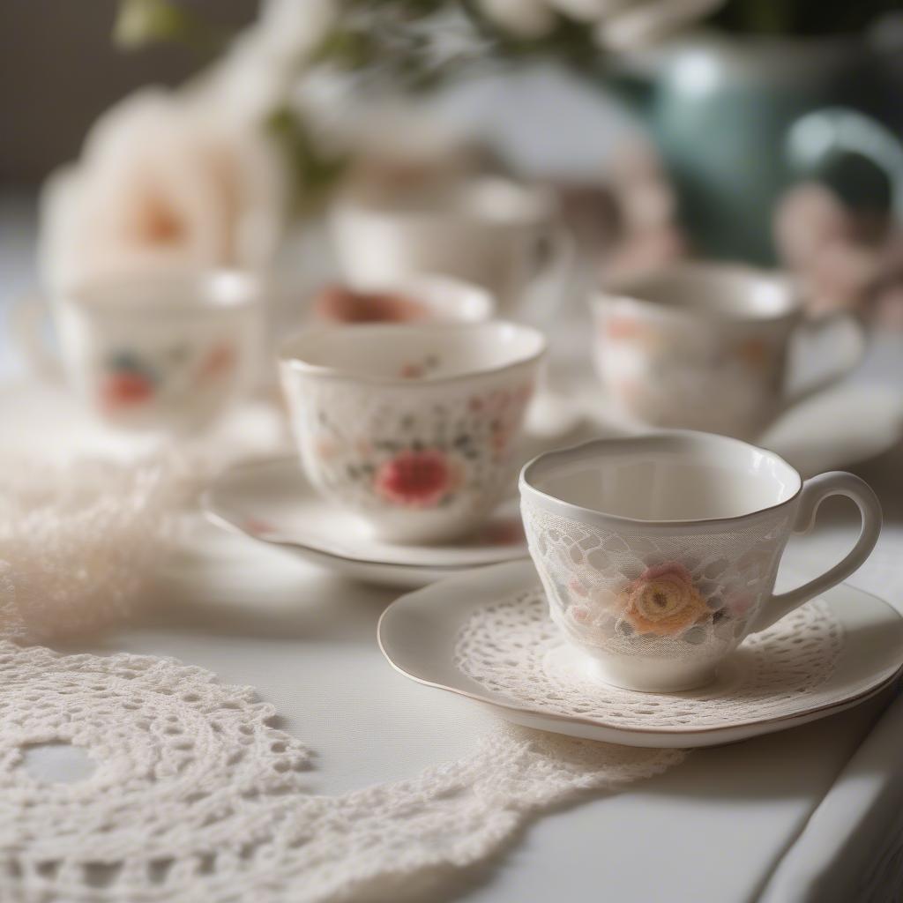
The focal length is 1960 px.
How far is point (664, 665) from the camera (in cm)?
55.8
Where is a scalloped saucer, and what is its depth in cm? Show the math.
Position in the image: (342, 533)
Opposite edges: (204, 496), (526, 555)
Size in the image = sqrt((526 - 204)**2 + (555 - 496)**2) = 327 px
Actual size ~ 11.5 cm
Distance from the camera = focal length * actual size / size in the image = 1960 * 11.5 / 327 = 68.9 cm
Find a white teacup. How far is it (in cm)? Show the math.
Position in the image: (672, 548)
Opposite edges: (536, 566), (880, 520)
Size in the image = sqrt((880 - 536)**2 + (566 - 520)**2) = 347 px
Actual size ~ 9.9 cm
Distance from the camera = focal length * actual size / size in the image = 1960 * 9.9 / 347 = 55.9 cm
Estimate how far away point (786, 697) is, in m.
0.55
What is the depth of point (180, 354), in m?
0.80
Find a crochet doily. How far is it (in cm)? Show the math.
Position in the image: (563, 689)
Opposite edges: (455, 662), (829, 675)
Size in the image = sqrt((829 - 455)**2 + (675 - 662)**2) = 374 px
Actual size ~ 10.9 cm
Distance from the camera = focal length * actual size / size in the image = 1960 * 10.9 / 374 = 57.1 cm
